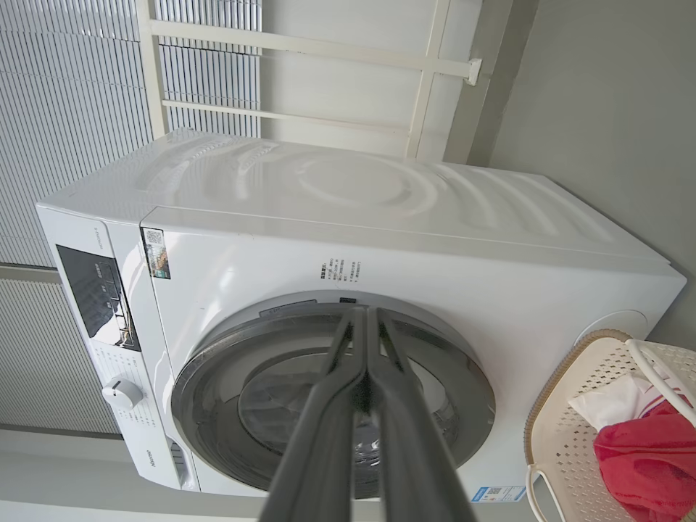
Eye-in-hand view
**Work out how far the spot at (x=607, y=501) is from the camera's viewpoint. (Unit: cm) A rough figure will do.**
Roughly 47 centimeters

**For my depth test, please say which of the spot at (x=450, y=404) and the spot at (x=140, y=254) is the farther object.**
The spot at (x=450, y=404)

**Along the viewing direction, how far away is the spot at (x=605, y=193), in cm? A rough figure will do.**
Roughly 62 centimeters

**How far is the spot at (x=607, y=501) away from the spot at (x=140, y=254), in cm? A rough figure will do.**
Roughly 72 centimeters

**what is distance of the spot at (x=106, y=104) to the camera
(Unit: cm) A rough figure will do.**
Roughly 108 centimeters

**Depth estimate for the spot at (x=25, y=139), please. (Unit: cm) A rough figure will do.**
Roughly 113 centimeters

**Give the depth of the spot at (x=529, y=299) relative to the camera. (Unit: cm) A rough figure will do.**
Roughly 44 centimeters

